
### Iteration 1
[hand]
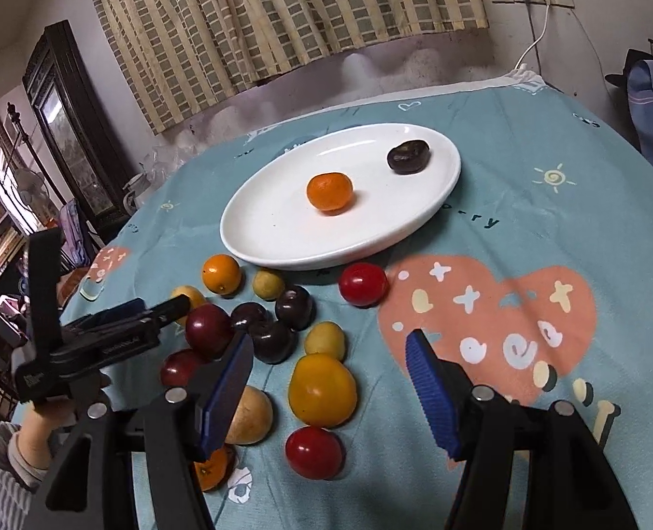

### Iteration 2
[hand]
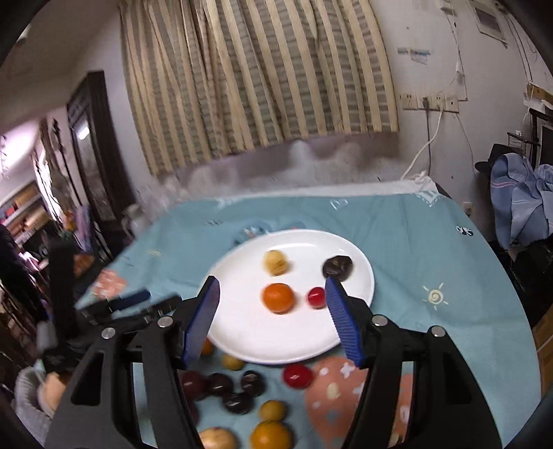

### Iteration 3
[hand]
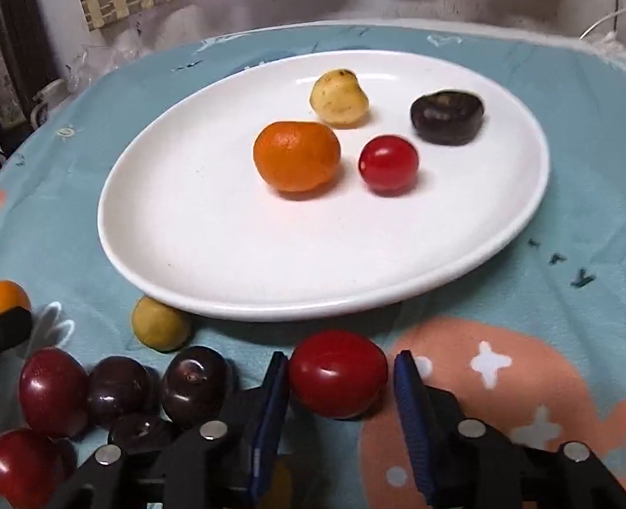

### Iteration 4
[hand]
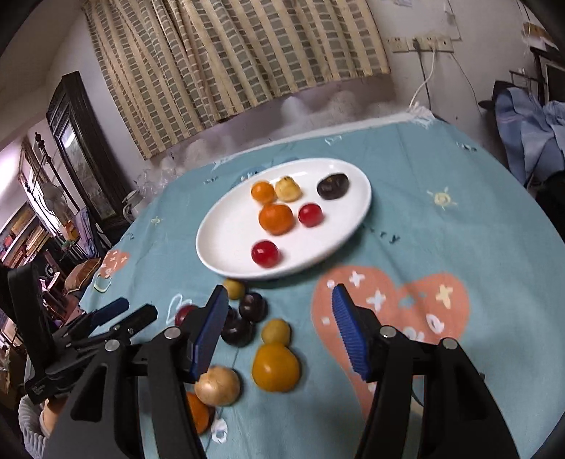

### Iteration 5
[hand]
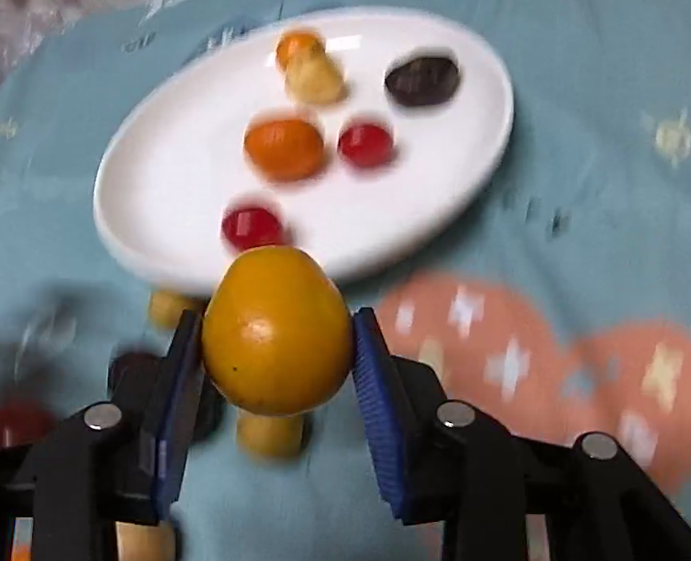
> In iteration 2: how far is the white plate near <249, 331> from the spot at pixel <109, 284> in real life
roughly 41.7 centimeters
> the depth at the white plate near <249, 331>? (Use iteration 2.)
roughly 26.0 centimeters
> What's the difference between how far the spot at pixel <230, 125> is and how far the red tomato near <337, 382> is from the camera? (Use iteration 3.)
roughly 15.4 centimeters
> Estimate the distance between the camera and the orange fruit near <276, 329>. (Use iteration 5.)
roughly 10.6 centimeters
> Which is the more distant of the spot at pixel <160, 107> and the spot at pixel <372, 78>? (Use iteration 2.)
the spot at pixel <160, 107>
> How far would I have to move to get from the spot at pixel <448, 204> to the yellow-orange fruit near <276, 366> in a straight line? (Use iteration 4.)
roughly 25.5 centimeters
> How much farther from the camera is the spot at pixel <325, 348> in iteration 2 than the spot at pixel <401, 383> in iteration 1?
3.6 centimeters
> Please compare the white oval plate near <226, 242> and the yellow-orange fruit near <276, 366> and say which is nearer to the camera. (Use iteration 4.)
the yellow-orange fruit
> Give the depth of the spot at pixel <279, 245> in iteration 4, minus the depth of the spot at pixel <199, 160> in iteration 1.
-38.7 centimeters
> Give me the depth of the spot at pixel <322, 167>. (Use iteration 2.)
roughly 103.7 centimeters
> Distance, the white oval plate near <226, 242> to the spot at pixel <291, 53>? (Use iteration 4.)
roughly 85.0 centimeters
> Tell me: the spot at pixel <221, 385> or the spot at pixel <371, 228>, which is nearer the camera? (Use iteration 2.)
the spot at pixel <221, 385>
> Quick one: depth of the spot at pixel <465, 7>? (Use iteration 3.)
roughly 71.3 centimeters
